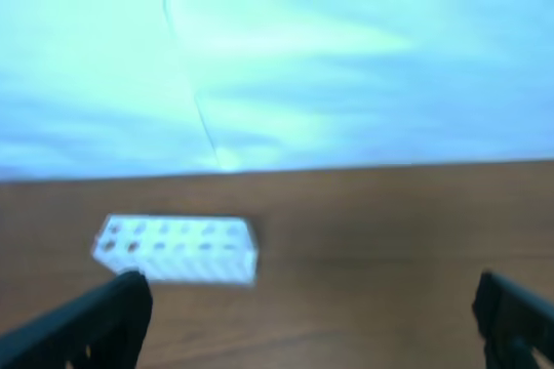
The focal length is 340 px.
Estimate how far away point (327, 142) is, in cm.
52.8
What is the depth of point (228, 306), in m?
0.44
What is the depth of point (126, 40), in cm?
38.2
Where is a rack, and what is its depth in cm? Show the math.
Pixel: (176, 247)
Edges: (93, 245), (256, 252)
Apparent size = √((256 - 93)² + (252 - 245)²) = 163 px
Physical size ≈ 19.4 cm
Distance = focal length · physical size / apparent size = 340 · 19.4 / 163 = 40.5 cm
